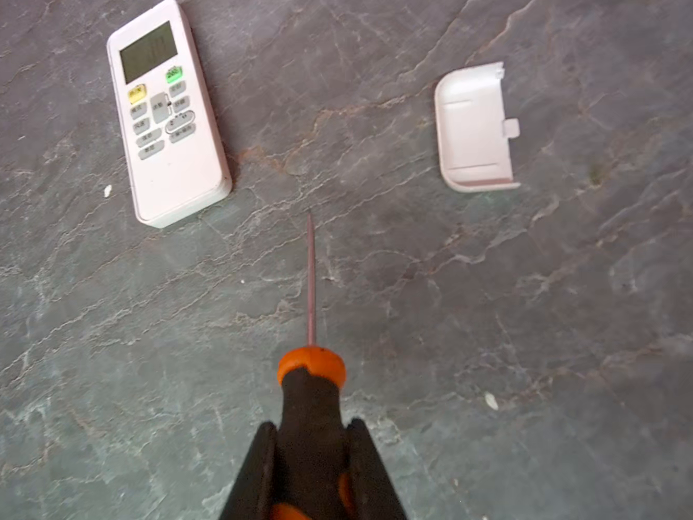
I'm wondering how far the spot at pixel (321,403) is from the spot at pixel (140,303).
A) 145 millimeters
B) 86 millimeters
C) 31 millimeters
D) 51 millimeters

A

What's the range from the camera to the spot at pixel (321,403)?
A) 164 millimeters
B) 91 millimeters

B

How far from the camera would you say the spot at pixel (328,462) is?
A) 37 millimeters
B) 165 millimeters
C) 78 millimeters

C

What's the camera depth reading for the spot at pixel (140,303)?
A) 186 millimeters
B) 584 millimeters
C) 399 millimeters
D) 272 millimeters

A

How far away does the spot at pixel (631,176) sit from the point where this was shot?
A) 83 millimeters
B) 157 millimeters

B

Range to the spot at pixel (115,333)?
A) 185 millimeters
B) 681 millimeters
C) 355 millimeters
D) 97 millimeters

A

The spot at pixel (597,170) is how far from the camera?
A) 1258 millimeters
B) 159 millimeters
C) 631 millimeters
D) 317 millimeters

B

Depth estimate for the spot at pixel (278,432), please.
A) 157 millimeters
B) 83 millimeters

B

